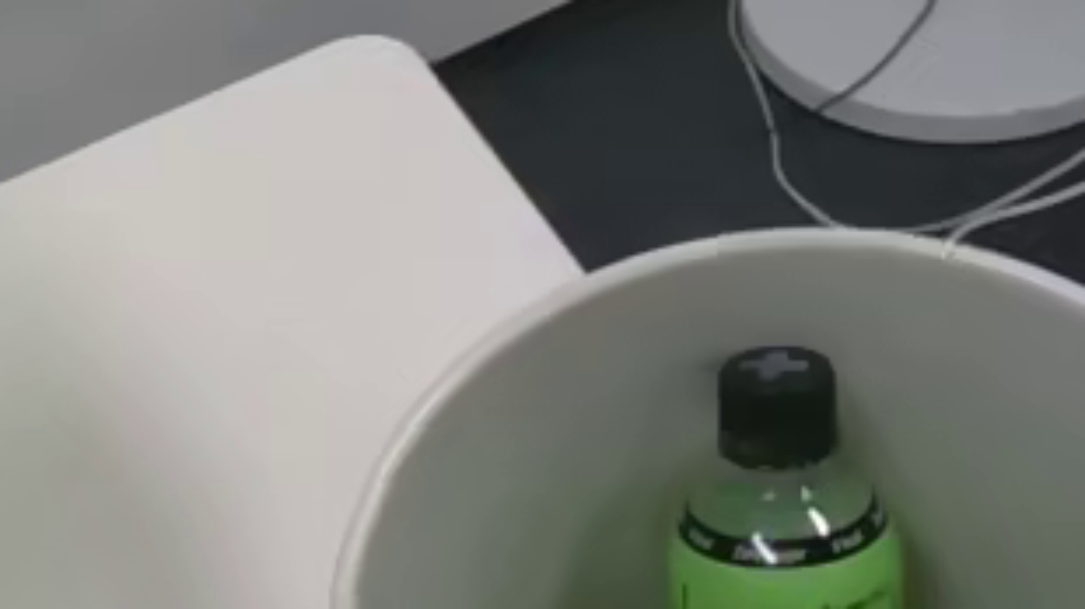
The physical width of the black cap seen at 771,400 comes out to 0.029 meters.
